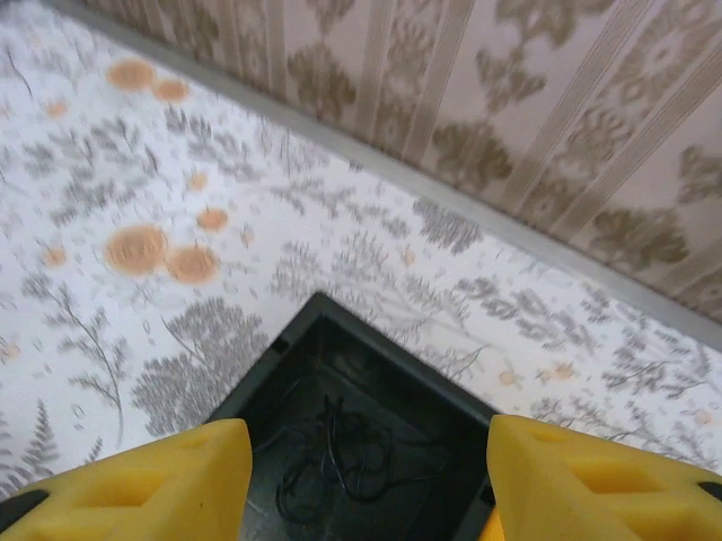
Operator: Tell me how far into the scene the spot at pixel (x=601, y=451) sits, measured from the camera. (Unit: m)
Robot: Somewhere near 0.072 m.
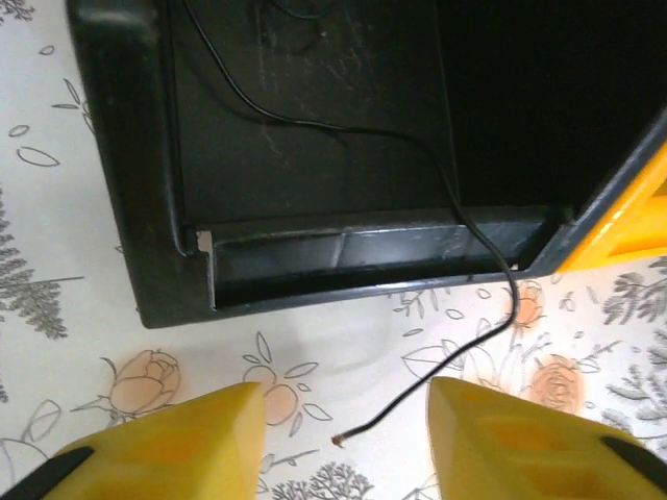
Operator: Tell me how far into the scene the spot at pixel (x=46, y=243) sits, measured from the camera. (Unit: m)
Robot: Somewhere near 0.108 m.
